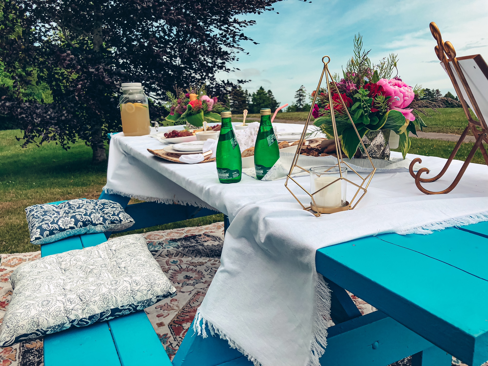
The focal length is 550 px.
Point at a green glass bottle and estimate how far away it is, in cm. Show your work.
Pixel: (265, 145)
Edges: (261, 178), (267, 108)
Span in the image = √((267 − 261)² + (178 − 108)²) = 70 px
Physical span ≈ 18.5 cm
Distance = focal length × physical span ÷ span in the image = 550 × 18.5 ÷ 70 = 145.4 cm
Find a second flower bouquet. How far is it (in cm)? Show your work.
Pixel: (369, 105)
Edges: (328, 85), (421, 129)
Span in the image = √((421 − 328)² + (129 − 85)²) = 103 px
Physical span ≈ 26.3 cm
Distance = focal length × physical span ÷ span in the image = 550 × 26.3 ÷ 103 = 140.4 cm
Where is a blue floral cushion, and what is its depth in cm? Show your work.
Pixel: (75, 219)
Edges: (27, 223), (128, 214)
Span in the image = √((128 − 27)² + (223 − 214)²) = 101 px
Physical span ≈ 36.9 cm
Distance = focal length × physical span ÷ span in the image = 550 × 36.9 ÷ 101 = 200.9 cm
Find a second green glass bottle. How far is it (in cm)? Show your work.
Pixel: (228, 152)
Edges: (225, 110), (230, 182)
Span in the image = √((230 − 225)² + (182 − 110)²) = 72 px
Physical span ≈ 18.4 cm
Distance = focal length × physical span ÷ span in the image = 550 × 18.4 ÷ 72 = 140.6 cm
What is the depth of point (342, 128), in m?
1.404
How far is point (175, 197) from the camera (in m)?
2.356
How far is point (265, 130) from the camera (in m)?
1.409
